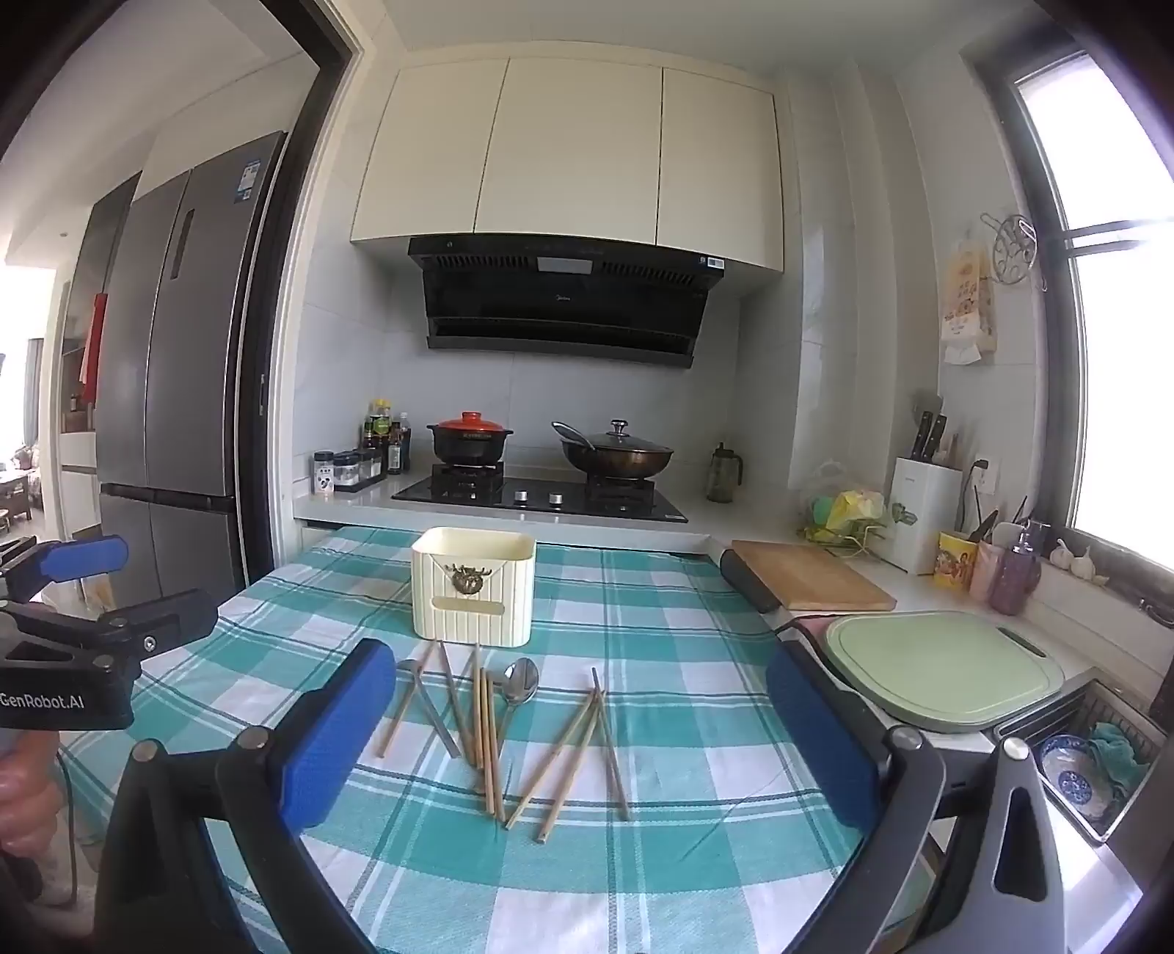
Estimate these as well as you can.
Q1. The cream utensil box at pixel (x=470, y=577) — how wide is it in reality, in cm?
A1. My estimate is 16cm.

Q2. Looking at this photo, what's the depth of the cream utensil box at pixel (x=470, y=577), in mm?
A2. Somewhere near 548mm.

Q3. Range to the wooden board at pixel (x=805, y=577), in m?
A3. Close to 0.69m.

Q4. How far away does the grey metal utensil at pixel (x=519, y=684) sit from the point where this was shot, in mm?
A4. Estimated at 475mm.

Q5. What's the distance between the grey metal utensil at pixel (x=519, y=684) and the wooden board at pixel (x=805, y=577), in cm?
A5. 50cm

